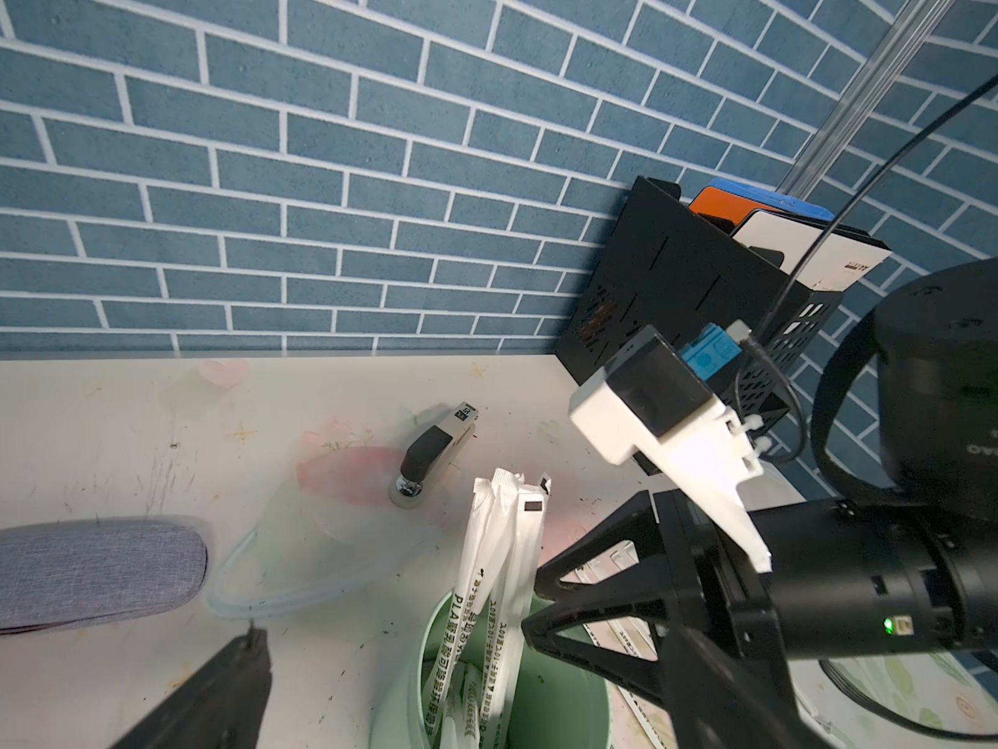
The gap between the jaw tips and the stapler near [434, 447] is about 34 cm.
The grey case near [52, 577] sits 34 cm from the gripper's fingertips.
